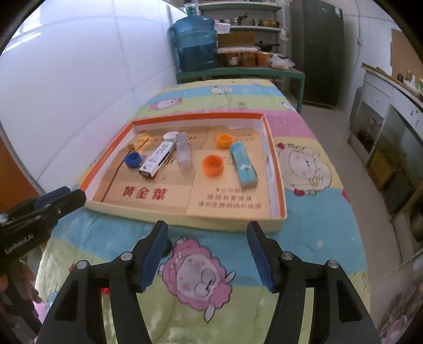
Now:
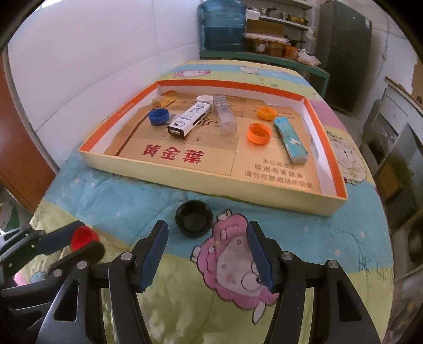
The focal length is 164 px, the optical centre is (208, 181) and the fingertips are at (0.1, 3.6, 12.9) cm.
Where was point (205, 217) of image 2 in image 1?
[165, 242]
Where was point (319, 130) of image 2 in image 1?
[271, 149]
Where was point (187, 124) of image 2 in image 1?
[154, 166]
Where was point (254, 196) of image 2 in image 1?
[203, 224]
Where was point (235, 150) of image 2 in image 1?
[192, 184]
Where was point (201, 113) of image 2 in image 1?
[165, 153]
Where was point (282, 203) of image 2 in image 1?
[227, 227]
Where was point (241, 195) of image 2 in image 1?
[193, 224]
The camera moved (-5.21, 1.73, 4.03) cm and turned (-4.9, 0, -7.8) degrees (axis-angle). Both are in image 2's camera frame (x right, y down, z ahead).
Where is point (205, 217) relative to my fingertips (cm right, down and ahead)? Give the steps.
Match in image 1: (165, 242)
Lens distortion: too large to triangulate
Estimated depth: about 12.8 cm
Right of the camera = (x - centre x) * depth / focal length = (205 - 208) * 12.8 / 164 = -0.2 cm
Down from the camera = (y - centre y) * depth / focal length = (217 - 181) * 12.8 / 164 = 2.8 cm
Offset = (right, down, depth) - fingertips = (-0.2, 2.8, 12.8) - (0.1, 3.6, 12.9) = (-0.3, -0.8, -0.1) cm
Would the fingertips close on that exact spot? yes
